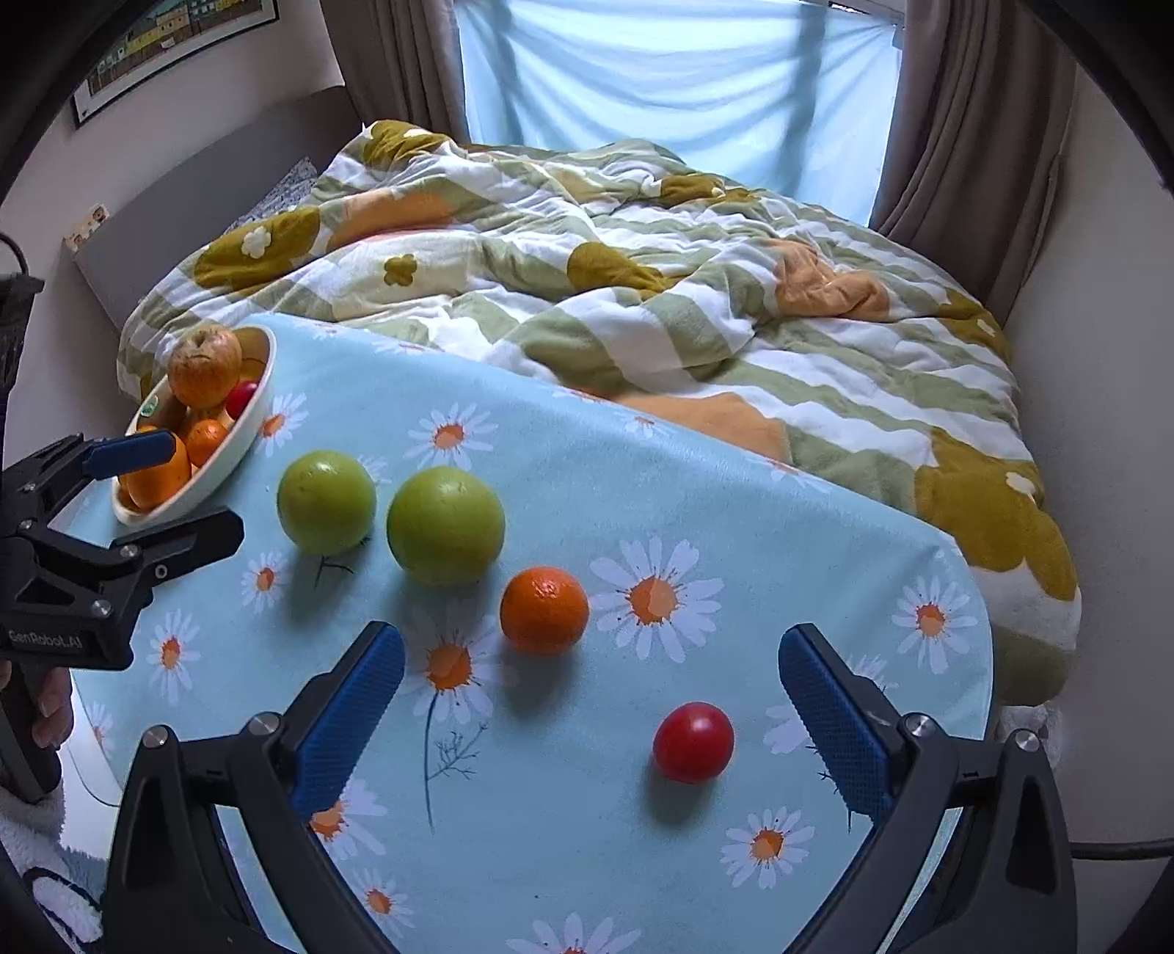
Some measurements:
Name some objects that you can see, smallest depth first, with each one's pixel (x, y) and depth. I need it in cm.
- red cherry tomato: [694, 743]; 14.6 cm
- light blue tablecloth: [654, 784]; 15.8 cm
- orange citrus fruit: [544, 610]; 16.8 cm
- green round fruit: [445, 526]; 17.3 cm
- green round fruit: [326, 500]; 18.5 cm
- red cherry tomato: [240, 395]; 25.0 cm
- patterned duvet: [623, 269]; 57.3 cm
- grey pillow: [296, 186]; 90.7 cm

